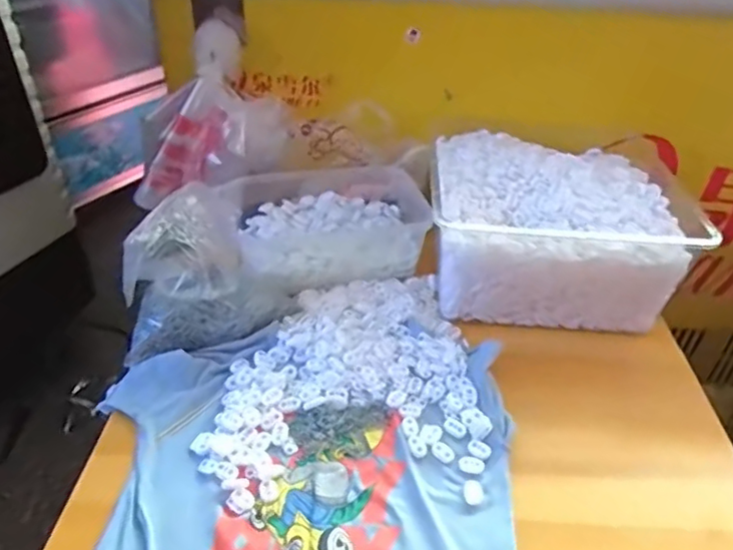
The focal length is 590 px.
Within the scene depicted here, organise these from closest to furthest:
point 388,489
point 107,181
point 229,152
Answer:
1. point 388,489
2. point 229,152
3. point 107,181

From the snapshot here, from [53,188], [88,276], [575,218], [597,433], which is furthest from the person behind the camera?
[88,276]

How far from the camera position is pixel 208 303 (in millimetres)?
620

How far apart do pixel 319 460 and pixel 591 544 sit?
0.242m

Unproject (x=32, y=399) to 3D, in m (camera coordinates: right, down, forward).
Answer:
(-0.705, 0.263, 1.283)

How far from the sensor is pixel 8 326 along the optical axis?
122.4cm

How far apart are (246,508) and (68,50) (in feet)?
6.559

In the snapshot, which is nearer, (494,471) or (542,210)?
(494,471)

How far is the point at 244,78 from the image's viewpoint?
32.10 inches

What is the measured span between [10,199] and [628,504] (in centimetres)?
115.3

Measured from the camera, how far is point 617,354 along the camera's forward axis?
67.2cm

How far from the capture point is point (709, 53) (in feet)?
4.184

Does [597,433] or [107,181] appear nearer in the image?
[597,433]

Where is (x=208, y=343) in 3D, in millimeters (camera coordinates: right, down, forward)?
(-166, 72, 635)

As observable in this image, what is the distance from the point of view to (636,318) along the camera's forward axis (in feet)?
2.205

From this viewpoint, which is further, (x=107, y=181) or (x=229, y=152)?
(x=107, y=181)

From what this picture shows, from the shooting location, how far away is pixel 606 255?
24.51 inches

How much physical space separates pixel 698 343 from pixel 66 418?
133.9 centimetres

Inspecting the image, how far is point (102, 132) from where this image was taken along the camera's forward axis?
1901mm

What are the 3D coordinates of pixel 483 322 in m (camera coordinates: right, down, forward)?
(0.136, 0.055, 0.689)

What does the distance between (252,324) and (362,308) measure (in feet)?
0.412

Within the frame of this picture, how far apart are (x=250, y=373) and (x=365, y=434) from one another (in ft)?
0.444

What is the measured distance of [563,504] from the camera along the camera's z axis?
51.9 cm
